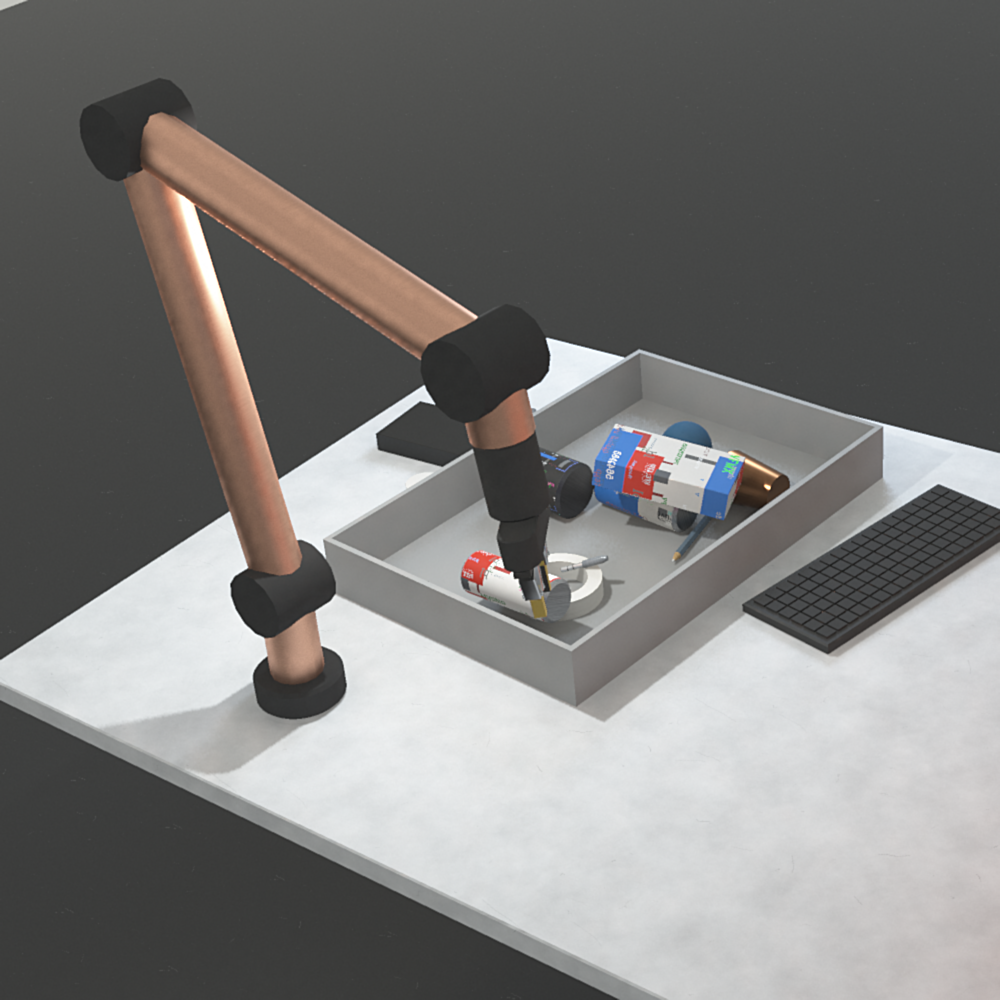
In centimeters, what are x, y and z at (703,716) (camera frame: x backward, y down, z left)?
(-209.8, 23.4, -22.0)

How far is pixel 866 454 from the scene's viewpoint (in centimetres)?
244.2

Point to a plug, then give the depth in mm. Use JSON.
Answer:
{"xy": [586, 563], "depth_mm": 2315}

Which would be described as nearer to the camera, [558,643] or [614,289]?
[558,643]

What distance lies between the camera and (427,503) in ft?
8.054

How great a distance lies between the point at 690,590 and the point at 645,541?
18.4 centimetres

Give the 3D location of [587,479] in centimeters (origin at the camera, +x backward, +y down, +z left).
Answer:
(-246.0, -2.6, -11.1)

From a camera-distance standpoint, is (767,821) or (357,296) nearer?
(357,296)

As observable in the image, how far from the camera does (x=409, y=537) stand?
244.9cm

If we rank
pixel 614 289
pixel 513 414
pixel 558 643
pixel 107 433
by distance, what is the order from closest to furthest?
pixel 513 414
pixel 558 643
pixel 107 433
pixel 614 289

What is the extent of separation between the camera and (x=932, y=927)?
70.62 inches

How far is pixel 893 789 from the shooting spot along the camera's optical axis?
1965 mm

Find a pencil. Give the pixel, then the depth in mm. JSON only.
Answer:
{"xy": [691, 537], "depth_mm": 2386}

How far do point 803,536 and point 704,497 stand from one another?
146 mm

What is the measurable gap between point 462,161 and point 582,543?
3.065 meters

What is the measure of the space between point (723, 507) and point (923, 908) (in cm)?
64.9

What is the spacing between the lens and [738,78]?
18.650ft

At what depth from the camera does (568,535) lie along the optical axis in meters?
2.435

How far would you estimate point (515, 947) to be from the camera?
73.16 inches
